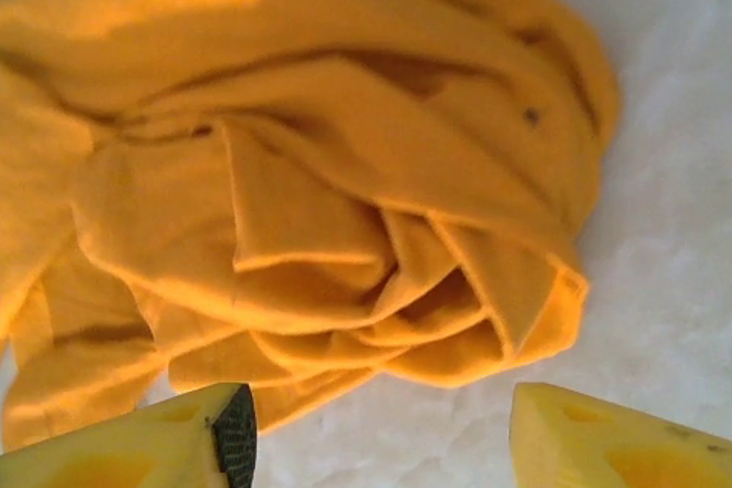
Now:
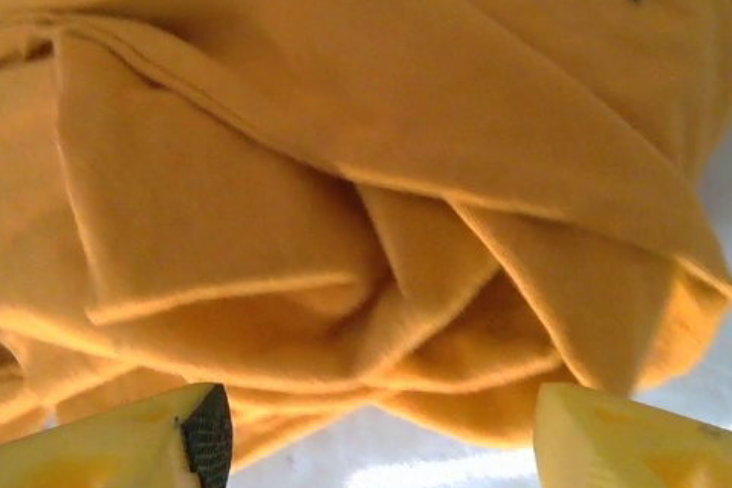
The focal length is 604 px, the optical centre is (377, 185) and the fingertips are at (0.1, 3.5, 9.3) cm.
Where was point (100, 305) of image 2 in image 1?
[241, 258]
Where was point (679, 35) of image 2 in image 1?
[560, 144]
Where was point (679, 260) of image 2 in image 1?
[557, 265]
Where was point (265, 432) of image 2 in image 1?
[305, 395]
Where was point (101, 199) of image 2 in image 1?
[250, 204]
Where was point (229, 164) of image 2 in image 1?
[315, 195]
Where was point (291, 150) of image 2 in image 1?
[354, 191]
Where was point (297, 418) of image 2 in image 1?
[328, 383]
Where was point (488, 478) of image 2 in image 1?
[457, 428]
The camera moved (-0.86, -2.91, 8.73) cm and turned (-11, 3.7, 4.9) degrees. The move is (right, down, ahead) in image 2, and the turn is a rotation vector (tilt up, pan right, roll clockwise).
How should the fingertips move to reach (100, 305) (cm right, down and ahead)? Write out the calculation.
Match in image 1: (241, 258)
Lens distortion: small
Without the rotation = (241, 258) rotated by (11, -3.7, -4.9) degrees = (202, 155)
Disparity in y = 155 - 305 = -150 px
Pixels from centre = 155 - 185 = -30 px
Depth = (focal length * move down - pixels from centre * move ahead) / disparity = (604 * (-2.91) - (-30) * 8.73) / (-150) = (-1757.64 - (-261.9)) / (-150) = -1495.74 / (-150) = 10.0 cm
Right of the camera = (x - centre x) * depth / focal length = (100 - 377) * 10.0 / 604 = -4.6 cm
Down from the camera = (y - centre y) * depth / focal length = (305 - 185) * 10.0 / 604 = 2.0 cm
Offset = (right, down, depth) - fingertips = (-4.6, 2.0, 10.0) - (0.1, 3.5, 9.3) = (-4.7, -1.5, 0.7) cm
Would closing now pinch that exact spot? maybe
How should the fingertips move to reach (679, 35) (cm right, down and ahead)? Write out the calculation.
Match in image 1: (560, 144)
Lens distortion: small
Without the rotation = (560, 144) rotated by (11, -3.7, -4.9) degrees = (514, 12)
Disparity in x = 514 - 679 = -165 px
Pixels from centre = 514 - 377 = 137 px
Depth = (focal length * move right - pixels from centre * move ahead) / disparity = (604 * (-0.86) - 137 * 8.73) / (-165) = (-519.44 - 1196.01) / (-165) = -1715.45 / (-165) = 10.4 cm
Right of the camera = (x - centre x) * depth / focal length = (679 - 377) * 10.4 / 604 = 5.2 cm
Down from the camera = (y - centre y) * depth / focal length = (35 - 185) * 10.4 / 604 = -2.6 cm
Offset = (right, down, depth) - fingertips = (5.2, -2.6, 10.4) - (0.1, 3.5, 9.3) = (5.1, -6.1, 1.1) cm
Would closing now pinch that exact spot? no
